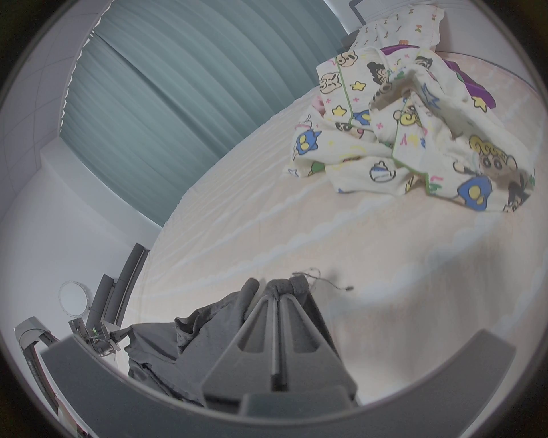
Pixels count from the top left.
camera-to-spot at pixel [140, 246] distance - 1.74 metres.
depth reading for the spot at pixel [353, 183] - 0.15 metres.
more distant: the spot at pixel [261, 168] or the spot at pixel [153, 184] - The spot at pixel [153, 184].
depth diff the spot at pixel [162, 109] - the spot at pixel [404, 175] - 0.93 metres.
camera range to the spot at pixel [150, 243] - 1.89 metres.
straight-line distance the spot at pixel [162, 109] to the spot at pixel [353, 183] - 1.84 metres.
